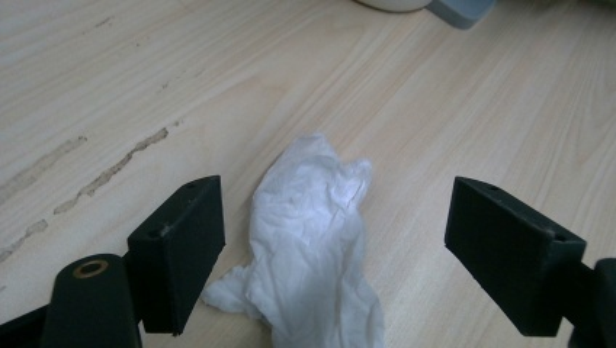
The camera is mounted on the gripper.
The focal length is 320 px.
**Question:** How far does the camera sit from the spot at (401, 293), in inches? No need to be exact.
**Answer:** 6 inches.

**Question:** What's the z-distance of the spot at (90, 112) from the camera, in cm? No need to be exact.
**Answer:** 16 centimeters.

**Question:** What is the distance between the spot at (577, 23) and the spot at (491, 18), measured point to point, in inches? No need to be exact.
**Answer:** 3 inches.

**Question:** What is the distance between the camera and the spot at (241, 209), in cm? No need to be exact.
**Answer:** 15 centimeters.

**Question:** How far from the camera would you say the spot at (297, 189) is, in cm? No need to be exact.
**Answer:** 14 centimeters.

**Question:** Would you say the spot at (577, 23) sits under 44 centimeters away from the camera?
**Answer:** Yes.

